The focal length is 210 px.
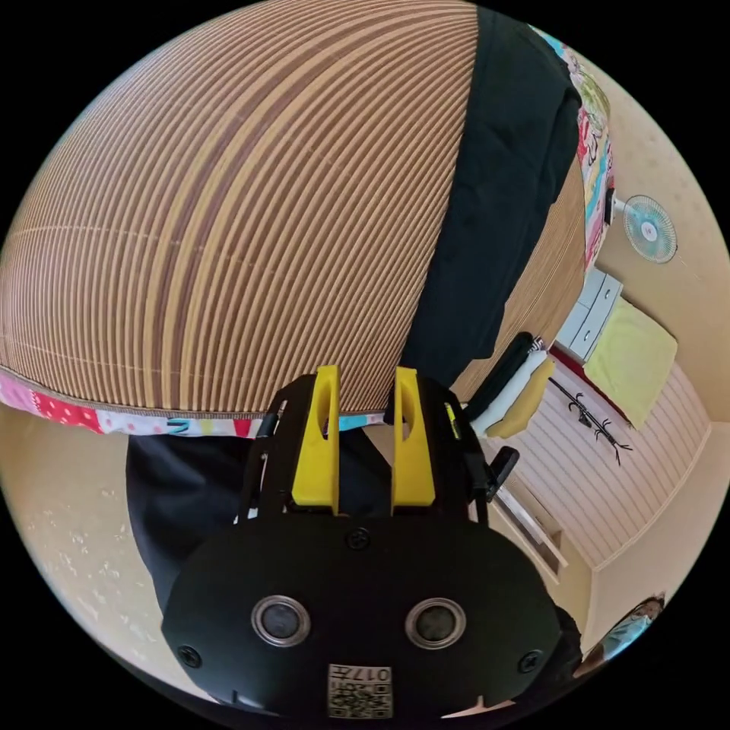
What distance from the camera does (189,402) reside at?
0.203m

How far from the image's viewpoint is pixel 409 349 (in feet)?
1.226

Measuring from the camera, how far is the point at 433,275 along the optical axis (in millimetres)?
295

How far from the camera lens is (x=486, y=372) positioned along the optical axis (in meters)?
0.638

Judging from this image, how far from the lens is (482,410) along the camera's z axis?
0.678 metres

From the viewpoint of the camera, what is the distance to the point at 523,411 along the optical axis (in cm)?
65.8

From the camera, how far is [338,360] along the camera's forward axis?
30.4 centimetres

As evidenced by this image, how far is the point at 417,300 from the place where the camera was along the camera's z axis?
1.057 ft
